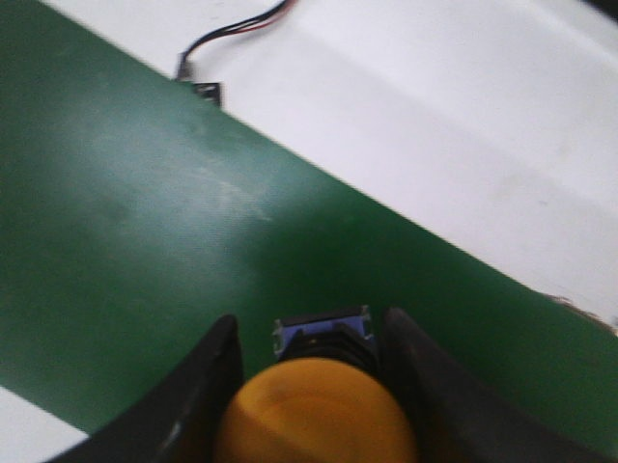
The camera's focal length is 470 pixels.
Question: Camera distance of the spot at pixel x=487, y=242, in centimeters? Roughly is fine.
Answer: about 28cm

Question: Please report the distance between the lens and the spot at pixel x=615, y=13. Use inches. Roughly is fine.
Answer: about 11in

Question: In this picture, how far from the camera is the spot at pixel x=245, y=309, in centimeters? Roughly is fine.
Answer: about 21cm

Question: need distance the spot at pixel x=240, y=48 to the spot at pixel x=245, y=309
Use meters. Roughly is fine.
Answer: about 0.15m

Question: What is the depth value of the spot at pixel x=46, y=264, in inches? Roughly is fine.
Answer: about 8in

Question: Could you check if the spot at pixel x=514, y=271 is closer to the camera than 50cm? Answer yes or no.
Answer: yes

